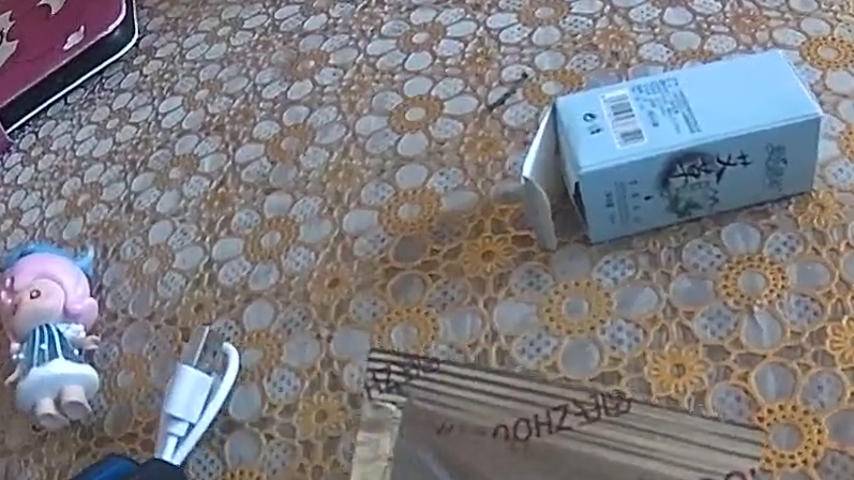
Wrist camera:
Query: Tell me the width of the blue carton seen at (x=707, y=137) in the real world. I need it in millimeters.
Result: It measures about 42 millimetres.
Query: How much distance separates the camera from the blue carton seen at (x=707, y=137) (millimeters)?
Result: It's 200 millimetres away.
